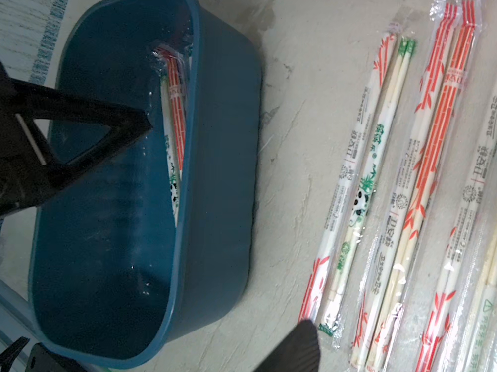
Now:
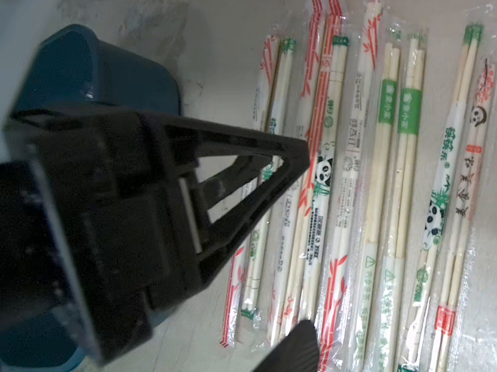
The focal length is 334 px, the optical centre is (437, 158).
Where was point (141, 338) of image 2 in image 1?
moved
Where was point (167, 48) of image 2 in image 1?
[251, 18]
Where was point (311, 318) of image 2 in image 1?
[405, 350]
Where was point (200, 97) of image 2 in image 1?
[288, 81]
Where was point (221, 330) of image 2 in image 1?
hidden
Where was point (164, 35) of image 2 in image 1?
[248, 4]
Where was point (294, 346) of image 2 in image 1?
on the gripper
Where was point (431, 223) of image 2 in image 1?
out of view
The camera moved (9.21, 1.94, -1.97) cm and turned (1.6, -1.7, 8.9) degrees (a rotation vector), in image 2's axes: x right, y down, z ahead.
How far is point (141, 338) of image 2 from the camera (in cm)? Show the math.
Match in image 1: it moved, so can't triangulate
Depth: about 10.7 cm
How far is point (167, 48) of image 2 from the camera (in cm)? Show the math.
Match in image 1: (251, 18)
Lens distortion: small, but non-square pixels can throw off triangulation
Depth: about 33.0 cm
